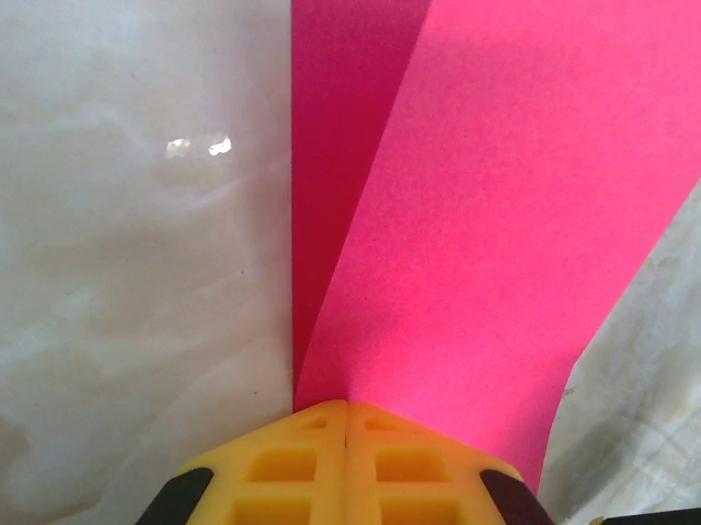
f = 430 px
What distance separates point <473, 230> from the camera? Give it in millimetres. Format: JSON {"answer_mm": 95}
What distance separates point <415, 458> from the camera? Give it in millimetres. Format: JSON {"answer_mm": 72}
What distance separates point <333, 114> from the camera? Give it in millimetres. Format: JSON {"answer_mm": 71}
What distance separates point <503, 410> from the camera? Give it in millimetres. Format: JSON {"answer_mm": 124}
What distance separates point <80, 68> from the camera? Give it in millimetres. Format: JSON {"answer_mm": 54}
What distance separates point <482, 394> from the camera? Give it in millimetres. Format: JSON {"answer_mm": 116}
Given 100 millimeters, is point <229, 41> nearer the camera than that? Format: JSON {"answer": true}
